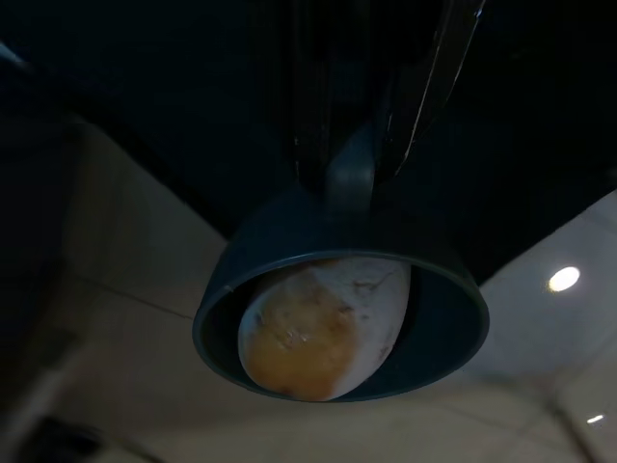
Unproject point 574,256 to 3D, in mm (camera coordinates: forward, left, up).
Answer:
(865, -608, -35)

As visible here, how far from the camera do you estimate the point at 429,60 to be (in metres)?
0.063

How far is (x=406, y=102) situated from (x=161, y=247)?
2.905 ft

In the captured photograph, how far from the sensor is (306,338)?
11.4 centimetres

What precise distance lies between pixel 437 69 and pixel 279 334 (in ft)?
0.271

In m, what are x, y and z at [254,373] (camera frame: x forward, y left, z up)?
(0.127, 0.019, -0.045)

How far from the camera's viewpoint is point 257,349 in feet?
0.395

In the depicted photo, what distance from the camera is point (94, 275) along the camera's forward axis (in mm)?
890

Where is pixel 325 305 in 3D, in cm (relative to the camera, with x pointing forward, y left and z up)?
(11.2, -0.4, -1.9)

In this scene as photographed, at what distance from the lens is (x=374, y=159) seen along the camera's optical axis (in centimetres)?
8.0

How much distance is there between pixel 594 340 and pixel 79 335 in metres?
1.310

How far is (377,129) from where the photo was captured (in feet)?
0.249

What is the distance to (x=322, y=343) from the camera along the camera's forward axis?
0.375 feet

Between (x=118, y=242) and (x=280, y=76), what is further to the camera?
(x=118, y=242)

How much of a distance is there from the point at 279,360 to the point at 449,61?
0.307ft

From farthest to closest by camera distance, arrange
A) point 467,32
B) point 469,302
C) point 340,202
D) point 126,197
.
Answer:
point 126,197 → point 469,302 → point 340,202 → point 467,32

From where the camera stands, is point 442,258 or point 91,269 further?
point 91,269

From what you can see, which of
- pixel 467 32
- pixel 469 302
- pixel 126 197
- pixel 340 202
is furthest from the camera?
pixel 126 197

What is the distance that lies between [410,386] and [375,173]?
0.317 feet

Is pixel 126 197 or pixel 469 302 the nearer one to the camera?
pixel 469 302

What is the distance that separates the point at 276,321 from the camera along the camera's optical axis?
11.5 cm

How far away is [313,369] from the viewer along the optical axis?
0.119m

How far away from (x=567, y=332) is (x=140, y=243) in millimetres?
1070
